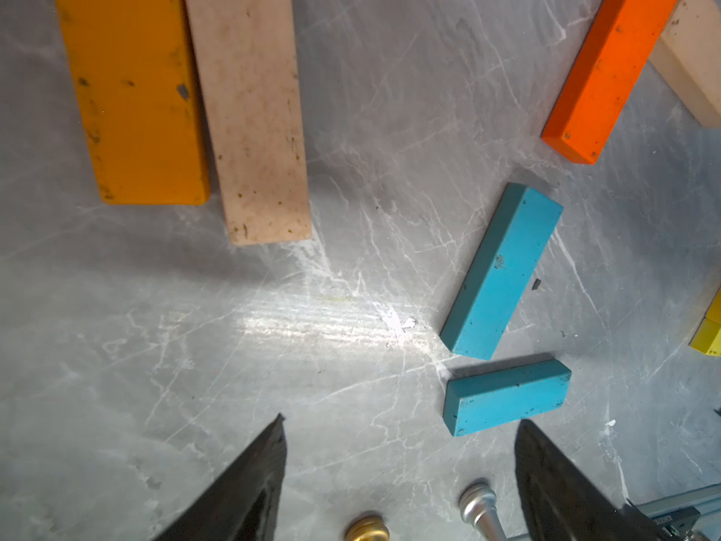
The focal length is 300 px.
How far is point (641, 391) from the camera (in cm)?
28.3
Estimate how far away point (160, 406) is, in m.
0.134
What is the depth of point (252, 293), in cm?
13.2
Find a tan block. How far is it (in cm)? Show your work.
Pixel: (256, 122)
Edge pixels: (208, 123), (301, 115)
Apparent span = √((301 - 208)² + (123 - 115)²) = 93 px
Physical span ≈ 2.9 cm
Depth = focal length × physical span / apparent span = 300 × 2.9 / 93 = 9.4 cm
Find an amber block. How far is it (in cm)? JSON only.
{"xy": [134, 98], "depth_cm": 8.9}
